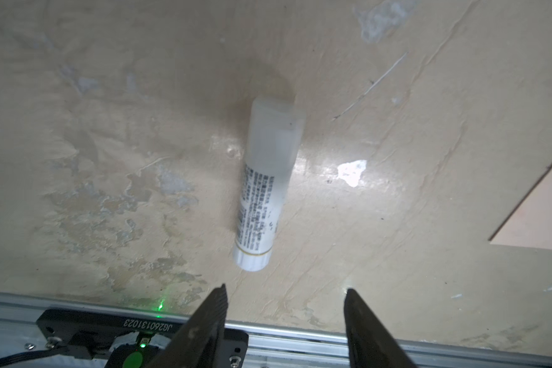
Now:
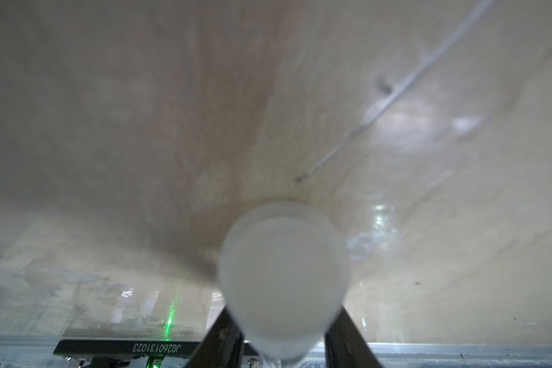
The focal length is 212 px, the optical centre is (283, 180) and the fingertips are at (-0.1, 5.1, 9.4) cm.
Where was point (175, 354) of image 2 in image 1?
[165, 333]
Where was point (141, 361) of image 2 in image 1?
[131, 336]
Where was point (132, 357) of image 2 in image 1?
[119, 334]
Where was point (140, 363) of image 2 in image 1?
[129, 338]
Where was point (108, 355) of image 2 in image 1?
[93, 330]
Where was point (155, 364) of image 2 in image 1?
[143, 342]
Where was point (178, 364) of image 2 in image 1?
[166, 342]
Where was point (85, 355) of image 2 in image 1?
[69, 324]
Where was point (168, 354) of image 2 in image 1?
[159, 332]
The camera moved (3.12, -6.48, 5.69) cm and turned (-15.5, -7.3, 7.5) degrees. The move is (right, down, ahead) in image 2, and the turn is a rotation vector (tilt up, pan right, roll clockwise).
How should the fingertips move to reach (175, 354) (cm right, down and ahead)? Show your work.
Same point in image 1: (165, 333)
Lens distortion: small
Without the rotation = (165, 333) rotated by (15.5, 7.3, -7.5) degrees = (225, 263)
Shift in y = 263 - 354 = -91 px
Pixels from centre = 263 - 180 = 83 px
Depth = (focal length * move down - pixels from centre * move ahead) / shift = (212 * (-6.48) - 83 * 5.69) / (-91) = (-1373.76 - 472.27) / (-91) = -1846.03 / (-91) = 20.3 cm
Right of the camera ~ -10.4 cm
Down from the camera ~ 15.6 cm
From the fingertips = (right, down, depth) - fingertips = (-10.4, 15.6, 20.3) - (-0.1, 5.1, 9.4) = (-10.3, 10.5, 10.9) cm
Would closing now pinch that exact spot? no
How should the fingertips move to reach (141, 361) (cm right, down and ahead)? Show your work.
Same point in image 1: (131, 336)
Lens distortion: small
Without the rotation = (131, 336) rotated by (15.5, 7.3, -7.5) degrees = (200, 266)
Shift in y = 266 - 361 = -95 px
Pixels from centre = 266 - 180 = 86 px
Depth = (focal length * move down - pixels from centre * move ahead) / shift = (212 * (-6.48) - 86 * 5.69) / (-95) = (-1373.76 - 489.34) / (-95) = -1863.1 / (-95) = 19.6 cm
Right of the camera ~ -13.1 cm
Down from the camera ~ 15.6 cm
From the fingertips = (right, down, depth) - fingertips = (-13.1, 15.6, 19.6) - (-0.1, 5.1, 9.4) = (-13.0, 10.5, 10.2) cm
Would closing now pinch that exact spot? no
